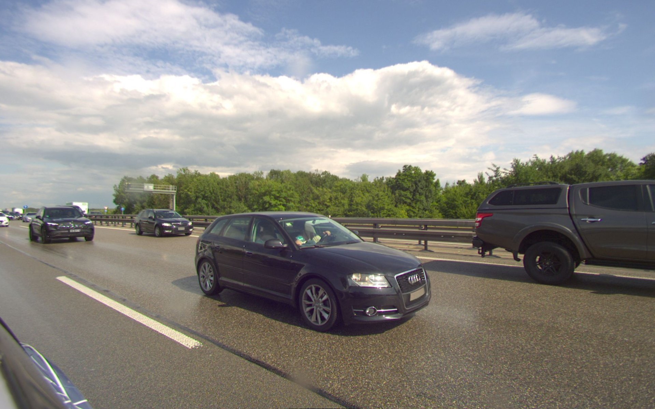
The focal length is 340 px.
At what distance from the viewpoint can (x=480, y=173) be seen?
59690 mm

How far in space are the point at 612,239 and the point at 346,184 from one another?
65.2 m

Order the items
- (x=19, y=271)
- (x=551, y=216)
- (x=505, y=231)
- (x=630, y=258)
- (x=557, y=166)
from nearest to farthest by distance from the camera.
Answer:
(x=630, y=258) < (x=551, y=216) < (x=505, y=231) < (x=19, y=271) < (x=557, y=166)

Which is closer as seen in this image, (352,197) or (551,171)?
(551,171)

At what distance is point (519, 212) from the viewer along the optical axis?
6553mm

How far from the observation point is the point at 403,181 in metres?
64.6

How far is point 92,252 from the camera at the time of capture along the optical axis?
39.8ft

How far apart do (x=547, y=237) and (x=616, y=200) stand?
1.15 m

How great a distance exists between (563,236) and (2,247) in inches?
761

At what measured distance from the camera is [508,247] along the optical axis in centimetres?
664

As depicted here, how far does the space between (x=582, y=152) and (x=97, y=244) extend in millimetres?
76696

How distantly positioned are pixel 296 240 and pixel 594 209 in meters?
5.13

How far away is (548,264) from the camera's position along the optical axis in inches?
244

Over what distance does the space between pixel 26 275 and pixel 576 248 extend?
1147 cm

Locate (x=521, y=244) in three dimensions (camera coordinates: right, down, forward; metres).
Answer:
(3.78, 0.76, 6.47)

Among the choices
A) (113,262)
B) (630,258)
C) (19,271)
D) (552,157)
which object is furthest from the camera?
(552,157)

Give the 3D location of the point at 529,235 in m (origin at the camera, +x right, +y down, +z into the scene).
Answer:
(4.10, 0.62, 6.72)

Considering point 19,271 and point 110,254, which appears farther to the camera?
point 110,254

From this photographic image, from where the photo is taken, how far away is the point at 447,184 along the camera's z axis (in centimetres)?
7862

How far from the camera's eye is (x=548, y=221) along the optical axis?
20.5 feet

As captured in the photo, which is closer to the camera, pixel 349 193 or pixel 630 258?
pixel 630 258

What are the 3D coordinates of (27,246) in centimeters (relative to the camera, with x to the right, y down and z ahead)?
(-1268, 179, 1461)

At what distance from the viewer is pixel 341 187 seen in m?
70.2
